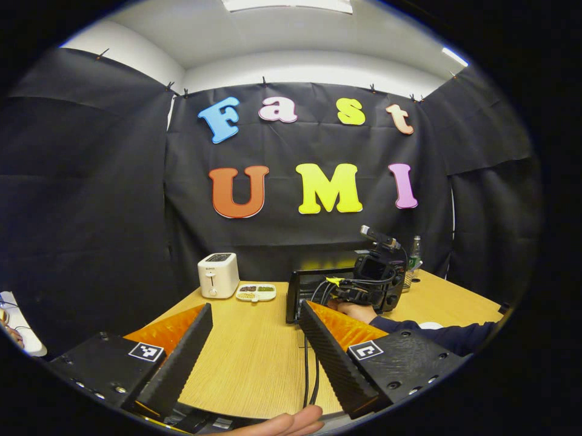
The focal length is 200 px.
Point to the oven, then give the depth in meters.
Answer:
[305, 290], 0.445 meters

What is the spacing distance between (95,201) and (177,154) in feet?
1.779

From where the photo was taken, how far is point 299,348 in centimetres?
34.3

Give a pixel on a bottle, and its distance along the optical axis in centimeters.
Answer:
[414,254], 69.4 centimeters

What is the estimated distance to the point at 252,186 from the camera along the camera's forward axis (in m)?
0.917

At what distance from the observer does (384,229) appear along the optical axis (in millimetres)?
902

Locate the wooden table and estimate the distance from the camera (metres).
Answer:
[248,357], 0.300 metres

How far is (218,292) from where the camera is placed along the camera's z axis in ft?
1.891

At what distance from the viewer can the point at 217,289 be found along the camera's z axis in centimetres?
57.6

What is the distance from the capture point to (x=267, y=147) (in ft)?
3.068

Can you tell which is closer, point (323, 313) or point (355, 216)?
point (323, 313)

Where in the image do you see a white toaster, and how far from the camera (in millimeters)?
[217,274], 576 millimeters

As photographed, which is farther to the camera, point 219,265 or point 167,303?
point 167,303

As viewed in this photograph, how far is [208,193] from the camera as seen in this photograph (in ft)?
2.930

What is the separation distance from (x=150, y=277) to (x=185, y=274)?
203 millimetres

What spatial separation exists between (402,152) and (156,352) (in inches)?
50.74

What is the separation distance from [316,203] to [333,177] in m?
0.183

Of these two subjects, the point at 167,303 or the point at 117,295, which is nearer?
the point at 117,295

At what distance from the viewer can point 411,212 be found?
3.015 ft

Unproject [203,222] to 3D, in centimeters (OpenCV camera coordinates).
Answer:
(-42.5, 2.4, 87.3)

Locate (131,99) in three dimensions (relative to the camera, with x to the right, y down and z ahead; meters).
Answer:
(-0.745, -0.702, 0.531)
